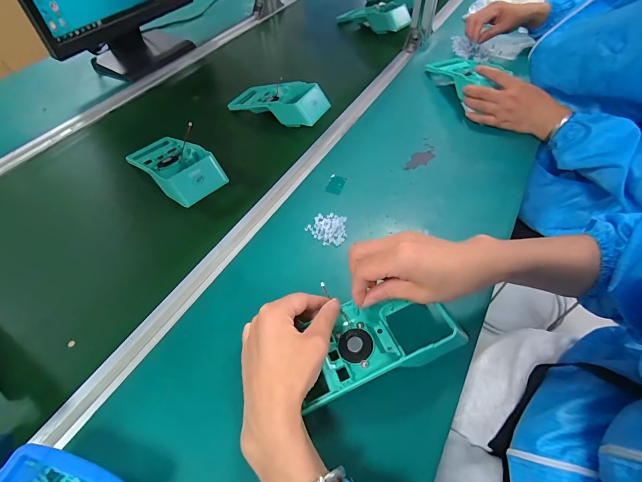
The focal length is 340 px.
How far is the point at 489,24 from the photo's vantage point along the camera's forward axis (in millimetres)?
748

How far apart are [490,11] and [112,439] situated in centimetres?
97.3

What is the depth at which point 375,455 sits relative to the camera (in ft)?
1.023

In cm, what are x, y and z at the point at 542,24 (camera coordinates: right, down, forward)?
(49.2, -48.1, 75.6)

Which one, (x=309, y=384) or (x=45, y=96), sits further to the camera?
(x=45, y=96)

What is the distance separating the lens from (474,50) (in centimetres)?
78.2

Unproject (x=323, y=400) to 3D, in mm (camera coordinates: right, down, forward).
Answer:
(2, 145, 308)

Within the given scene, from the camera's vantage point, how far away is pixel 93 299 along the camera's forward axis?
0.408m

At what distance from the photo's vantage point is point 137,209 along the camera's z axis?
495 mm

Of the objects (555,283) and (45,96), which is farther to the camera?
(45,96)

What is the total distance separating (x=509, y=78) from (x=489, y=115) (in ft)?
0.204

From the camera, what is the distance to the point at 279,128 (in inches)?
24.37

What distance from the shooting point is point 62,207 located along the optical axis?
0.505 meters

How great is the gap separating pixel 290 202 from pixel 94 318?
0.281 m

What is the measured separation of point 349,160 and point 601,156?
373 mm

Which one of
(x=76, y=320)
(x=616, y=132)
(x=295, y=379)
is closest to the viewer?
(x=295, y=379)

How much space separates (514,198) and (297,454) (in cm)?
45.7

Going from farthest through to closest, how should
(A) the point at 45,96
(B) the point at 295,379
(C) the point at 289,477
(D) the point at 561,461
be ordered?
(A) the point at 45,96 > (D) the point at 561,461 > (B) the point at 295,379 > (C) the point at 289,477

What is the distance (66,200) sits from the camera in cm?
51.6

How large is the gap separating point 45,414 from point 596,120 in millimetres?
791

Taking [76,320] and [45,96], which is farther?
[45,96]

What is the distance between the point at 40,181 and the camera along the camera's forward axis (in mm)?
537

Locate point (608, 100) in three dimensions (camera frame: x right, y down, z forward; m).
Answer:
(0.449, -0.220, 0.532)
